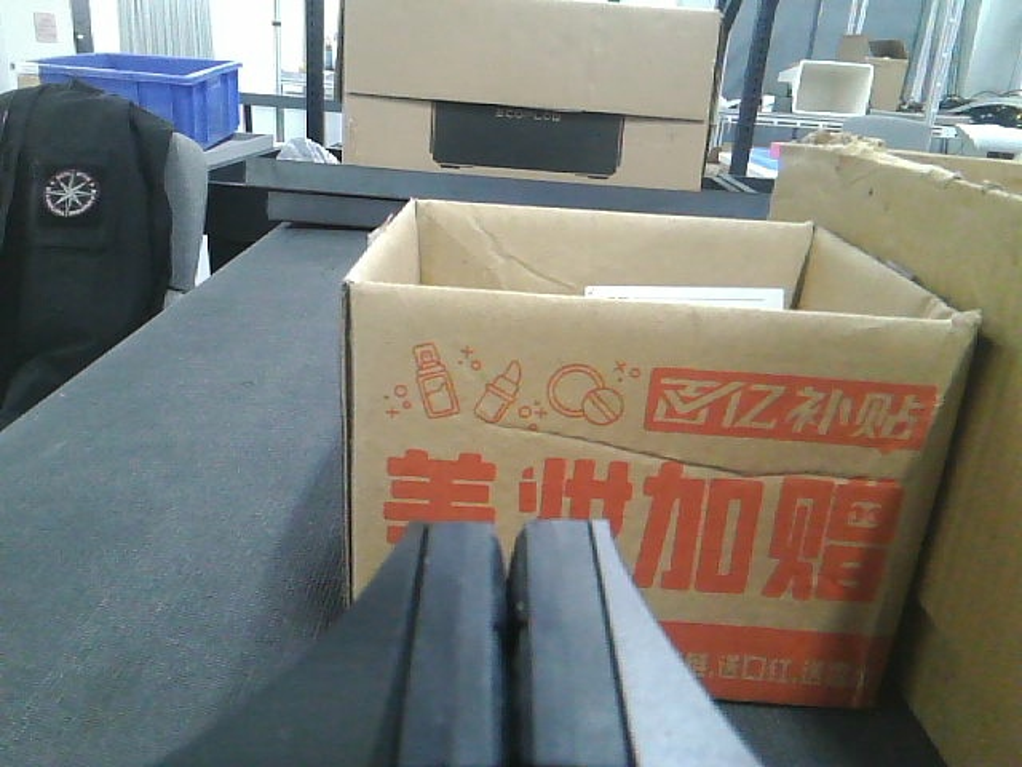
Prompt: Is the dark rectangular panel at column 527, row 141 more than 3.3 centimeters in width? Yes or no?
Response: yes

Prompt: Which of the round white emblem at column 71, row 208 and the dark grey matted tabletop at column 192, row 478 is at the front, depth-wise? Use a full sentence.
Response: Between the round white emblem at column 71, row 208 and the dark grey matted tabletop at column 192, row 478, the one closer to the camera is the dark grey matted tabletop.

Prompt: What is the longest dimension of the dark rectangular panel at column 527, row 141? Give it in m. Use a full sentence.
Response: The object referred to as the dark rectangular panel at column 527, row 141 is roughly 0.230 meters long.

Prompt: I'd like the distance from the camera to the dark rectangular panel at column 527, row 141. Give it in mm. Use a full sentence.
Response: The z-distance from the camera to the dark rectangular panel at column 527, row 141 is 967 millimeters.

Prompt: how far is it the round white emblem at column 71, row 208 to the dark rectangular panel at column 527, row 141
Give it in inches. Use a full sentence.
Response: In the real scene, the round white emblem at column 71, row 208 and the dark rectangular panel at column 527, row 141 are separated by 23.8 inches, point to point.

